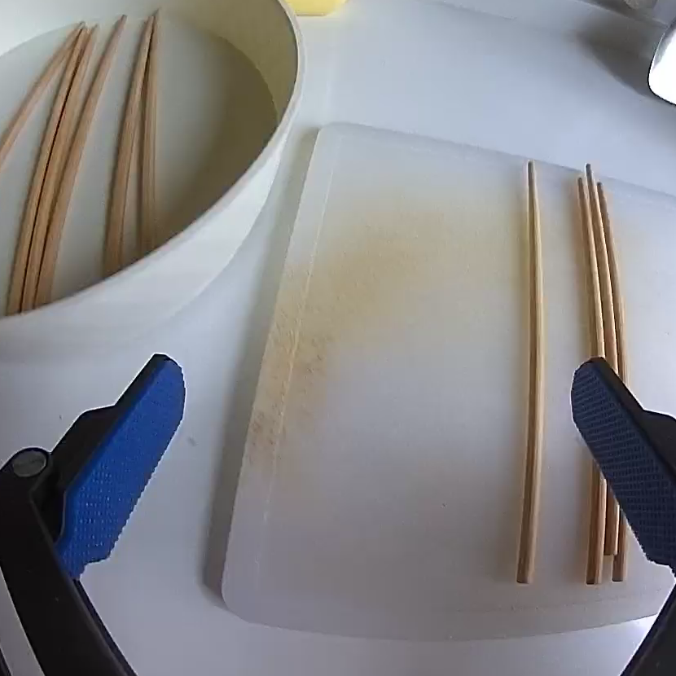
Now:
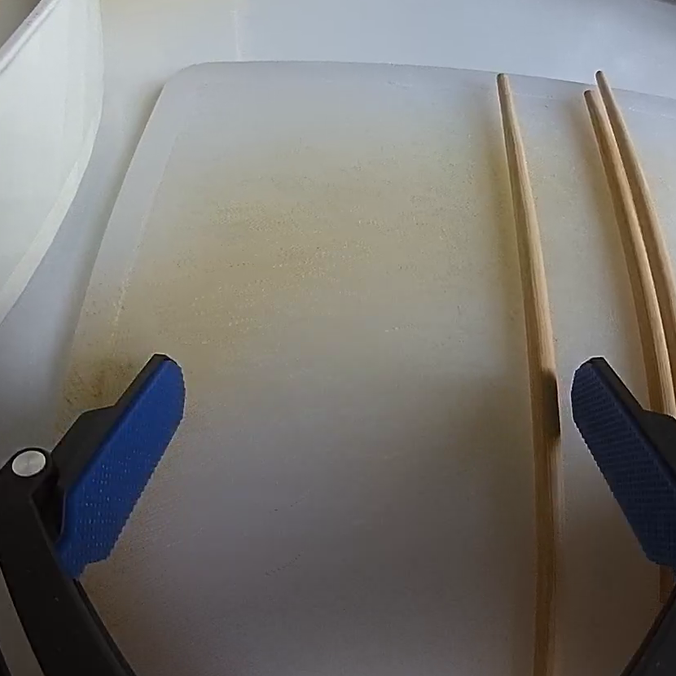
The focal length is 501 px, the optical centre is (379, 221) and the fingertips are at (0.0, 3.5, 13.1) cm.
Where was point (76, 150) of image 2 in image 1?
[256, 173]
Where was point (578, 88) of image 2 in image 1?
[574, 175]
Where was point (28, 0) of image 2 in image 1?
[193, 34]
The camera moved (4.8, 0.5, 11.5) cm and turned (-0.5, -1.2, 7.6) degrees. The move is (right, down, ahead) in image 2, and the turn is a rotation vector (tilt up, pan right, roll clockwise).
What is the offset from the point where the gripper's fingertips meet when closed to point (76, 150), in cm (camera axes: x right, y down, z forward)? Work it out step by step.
In image 1: (256, 173)
Lens distortion: too large to triangulate
Estimated depth: about 14.3 cm
Right of the camera: about -10.1 cm
Down from the camera: about -2.4 cm
From the fingertips = (right, down, depth) - fingertips = (-10.1, -2.4, 14.3) - (0.0, 3.5, 13.1) = (-10.1, -5.9, 1.2) cm
Between the fingers? no
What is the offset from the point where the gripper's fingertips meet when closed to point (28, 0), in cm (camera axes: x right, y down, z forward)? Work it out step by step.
In image 1: (193, 34)
Lens distortion: too large to triangulate
Estimated depth: about 19.7 cm
Right of the camera: about -18.6 cm
Down from the camera: about -11.7 cm
From the fingertips = (right, down, depth) - fingertips = (-18.6, -11.7, 19.7) - (0.0, 3.5, 13.1) = (-18.6, -15.2, 6.6) cm
Between the fingers? no
